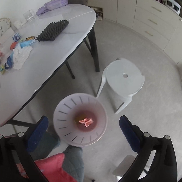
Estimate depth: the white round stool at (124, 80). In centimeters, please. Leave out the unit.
52.3

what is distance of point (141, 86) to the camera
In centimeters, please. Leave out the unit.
49.8

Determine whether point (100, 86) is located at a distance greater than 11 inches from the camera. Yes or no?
yes

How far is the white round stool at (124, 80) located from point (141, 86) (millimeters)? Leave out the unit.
127

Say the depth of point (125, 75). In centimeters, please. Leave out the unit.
54.0

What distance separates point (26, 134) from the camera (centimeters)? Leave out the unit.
5.7

